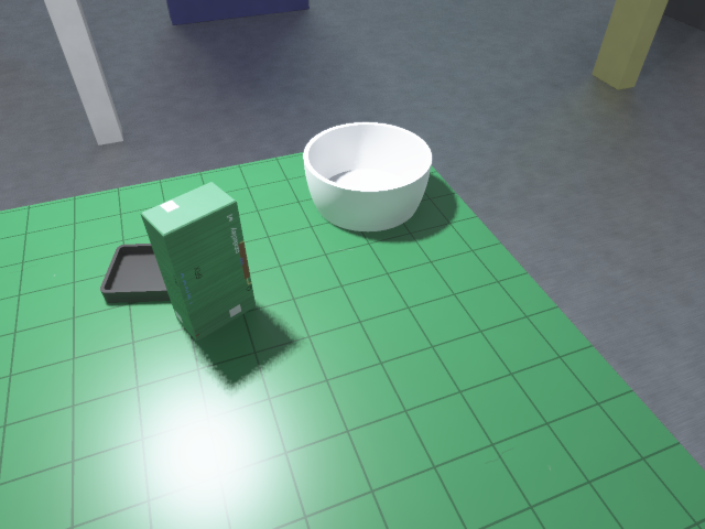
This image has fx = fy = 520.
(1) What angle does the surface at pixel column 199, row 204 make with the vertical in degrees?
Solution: ~90 deg
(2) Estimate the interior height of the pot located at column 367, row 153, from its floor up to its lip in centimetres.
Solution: ~4 centimetres
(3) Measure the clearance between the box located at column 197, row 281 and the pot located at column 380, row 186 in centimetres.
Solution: ~10 centimetres
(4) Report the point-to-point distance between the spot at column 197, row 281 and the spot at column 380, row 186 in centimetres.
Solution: ~22 centimetres
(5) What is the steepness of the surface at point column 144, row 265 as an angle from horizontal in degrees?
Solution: ~0 deg
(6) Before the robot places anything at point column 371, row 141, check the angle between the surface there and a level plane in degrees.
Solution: ~84 deg
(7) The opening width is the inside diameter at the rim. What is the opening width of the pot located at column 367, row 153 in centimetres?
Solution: ~10 centimetres
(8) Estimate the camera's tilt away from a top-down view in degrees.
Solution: ~47 deg
